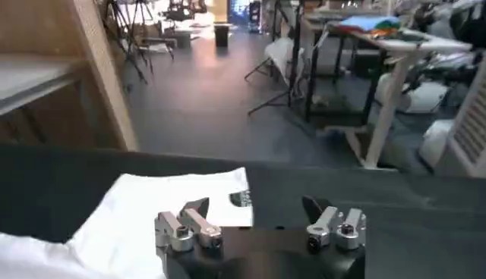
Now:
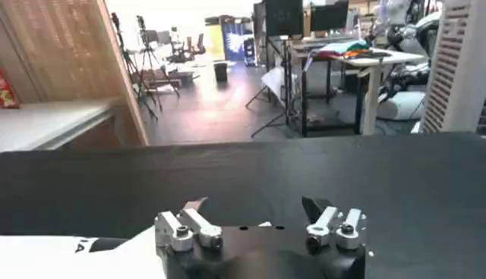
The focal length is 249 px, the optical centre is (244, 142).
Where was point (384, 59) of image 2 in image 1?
[423, 44]
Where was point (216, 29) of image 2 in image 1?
out of view
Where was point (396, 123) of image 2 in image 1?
[407, 116]
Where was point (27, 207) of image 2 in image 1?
out of view
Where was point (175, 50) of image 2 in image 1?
[173, 5]
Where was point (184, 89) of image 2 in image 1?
[179, 51]
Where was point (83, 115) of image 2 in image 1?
[31, 79]
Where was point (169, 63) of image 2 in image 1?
[166, 19]
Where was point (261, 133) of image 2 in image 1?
[259, 111]
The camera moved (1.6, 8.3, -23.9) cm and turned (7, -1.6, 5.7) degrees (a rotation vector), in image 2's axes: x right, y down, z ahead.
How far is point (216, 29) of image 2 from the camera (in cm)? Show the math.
Match in image 1: out of view, so can't triangulate
Depth: about 606.8 cm
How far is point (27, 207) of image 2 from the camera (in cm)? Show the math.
Match in image 1: out of view, so can't triangulate
Depth: about 45.3 cm
